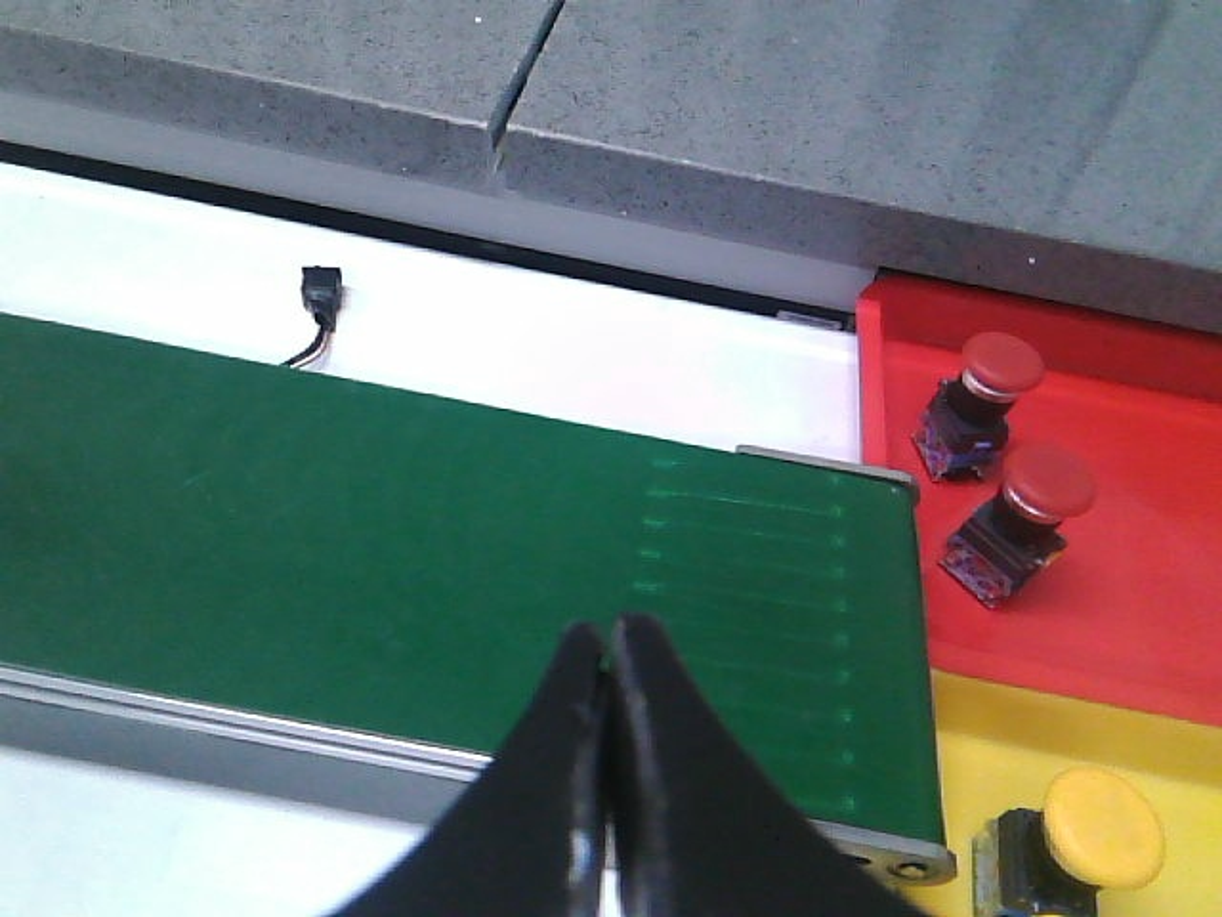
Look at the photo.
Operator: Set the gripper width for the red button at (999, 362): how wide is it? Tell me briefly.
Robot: About 3.6 cm, judging by the image.
